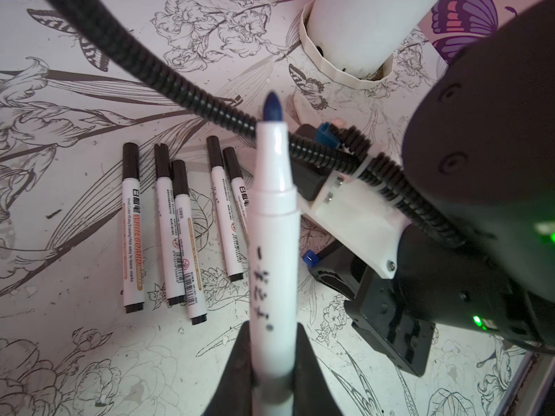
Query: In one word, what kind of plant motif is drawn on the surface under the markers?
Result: Flowers
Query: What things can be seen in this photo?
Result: There are several white markers, a black robot arm with a ribbed black cable, part of a white pot, and a surface patterned with flowers and butterflies.
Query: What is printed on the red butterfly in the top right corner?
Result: The butterfly in the top right corner is purple, not red, and no writing can be made out on it.
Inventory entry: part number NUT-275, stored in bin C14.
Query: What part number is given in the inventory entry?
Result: NUT-275
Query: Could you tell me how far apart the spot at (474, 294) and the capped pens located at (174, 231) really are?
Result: 20.4 centimeters
